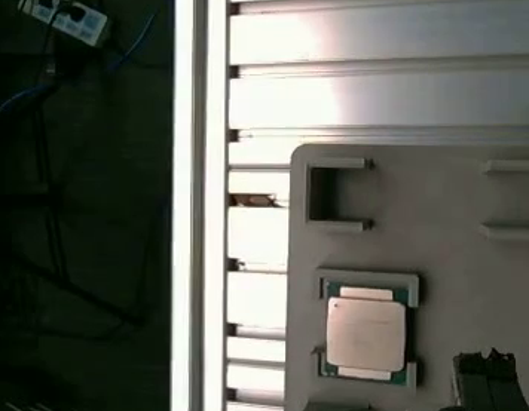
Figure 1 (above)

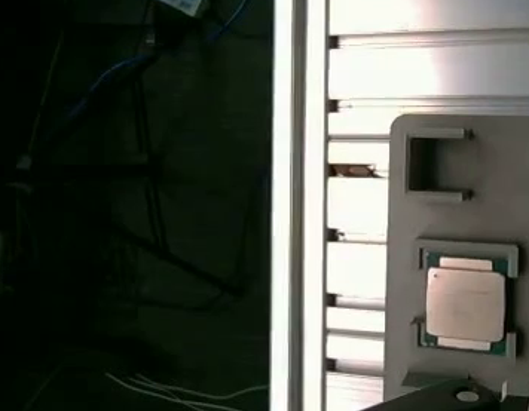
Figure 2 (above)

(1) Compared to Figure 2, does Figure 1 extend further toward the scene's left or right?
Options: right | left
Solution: right
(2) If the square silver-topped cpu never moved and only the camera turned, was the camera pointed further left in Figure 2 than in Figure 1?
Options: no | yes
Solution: yes
